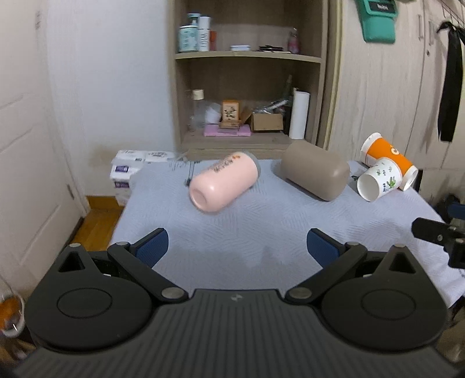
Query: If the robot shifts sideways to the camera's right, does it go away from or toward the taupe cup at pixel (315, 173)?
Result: Toward
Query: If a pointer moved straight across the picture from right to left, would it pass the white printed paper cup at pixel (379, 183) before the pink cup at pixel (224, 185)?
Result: Yes
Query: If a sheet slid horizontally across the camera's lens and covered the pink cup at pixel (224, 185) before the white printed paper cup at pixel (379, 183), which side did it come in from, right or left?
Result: Left
